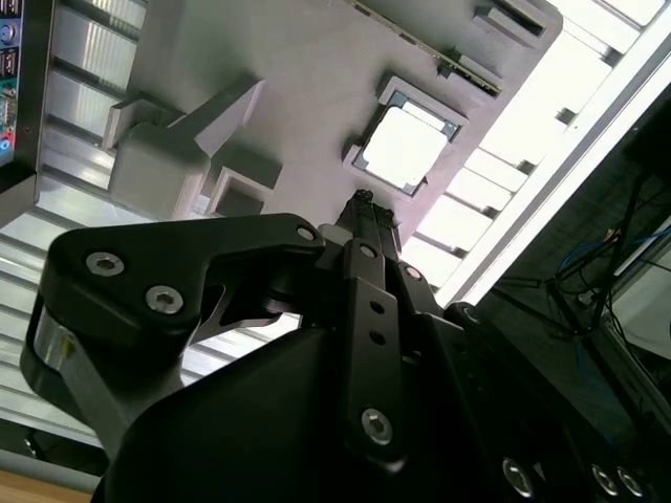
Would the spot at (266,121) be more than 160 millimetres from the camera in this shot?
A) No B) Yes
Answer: B
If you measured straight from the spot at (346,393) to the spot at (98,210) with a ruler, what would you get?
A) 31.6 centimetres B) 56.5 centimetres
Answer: A
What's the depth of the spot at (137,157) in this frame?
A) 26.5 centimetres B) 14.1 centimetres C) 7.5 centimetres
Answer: B
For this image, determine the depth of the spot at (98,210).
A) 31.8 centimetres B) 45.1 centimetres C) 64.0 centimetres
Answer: A
